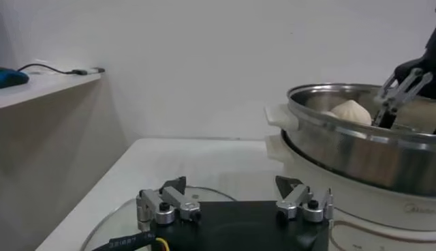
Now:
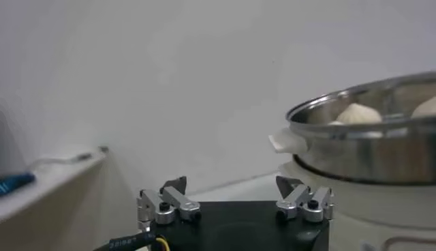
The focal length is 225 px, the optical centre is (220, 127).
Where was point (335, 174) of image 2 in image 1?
[313, 158]
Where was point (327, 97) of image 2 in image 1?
[331, 87]
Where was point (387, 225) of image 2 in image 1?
[339, 210]
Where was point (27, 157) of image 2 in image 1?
[20, 56]
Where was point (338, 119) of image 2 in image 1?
[333, 111]
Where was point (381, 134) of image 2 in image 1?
[365, 136]
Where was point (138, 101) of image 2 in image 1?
[146, 32]
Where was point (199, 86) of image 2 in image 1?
[212, 36]
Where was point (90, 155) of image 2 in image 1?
[85, 73]
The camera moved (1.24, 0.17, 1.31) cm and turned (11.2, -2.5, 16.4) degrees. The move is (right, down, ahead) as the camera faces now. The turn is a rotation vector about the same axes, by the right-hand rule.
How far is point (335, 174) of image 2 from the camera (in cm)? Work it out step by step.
In image 1: (313, 158)
Lens distortion: small
With the camera's turn undone = (313, 158) rotated by (-11.2, 2.5, -16.4) degrees = (340, 174)
Disparity in x = 340 - 335 = 5 px, too small to triangulate
Depth by eye ≈ 28.5 cm
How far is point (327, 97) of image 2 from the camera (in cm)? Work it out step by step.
In image 1: (331, 87)
Lens distortion: small
With the camera's turn undone = (331, 87) rotated by (-11.2, 2.5, -16.4) degrees = (330, 100)
Disparity in x = 330 - 327 = 3 px, too small to triangulate
Depth by eye ≈ 45.8 cm
